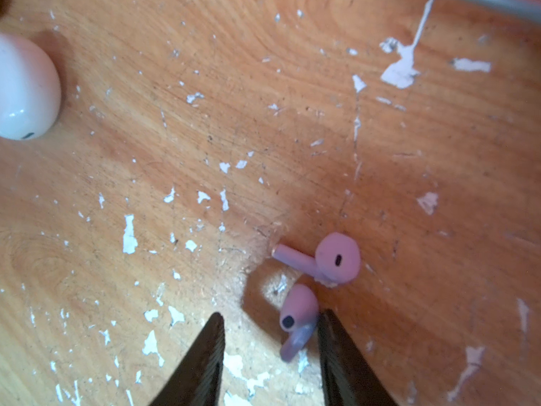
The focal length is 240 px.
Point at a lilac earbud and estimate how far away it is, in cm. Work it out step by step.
Position in the image: (298, 316)
Opposite edges: (292, 358), (303, 285)
Span in the image = √((303 - 292)² + (358 - 285)²) = 74 px
True span ≈ 2.8 cm
Depth = focal length · true span / span in the image = 240 · 2.8 / 74 = 9.1 cm
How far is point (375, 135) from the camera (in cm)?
8.8
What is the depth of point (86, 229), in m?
0.14
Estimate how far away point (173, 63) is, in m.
0.11
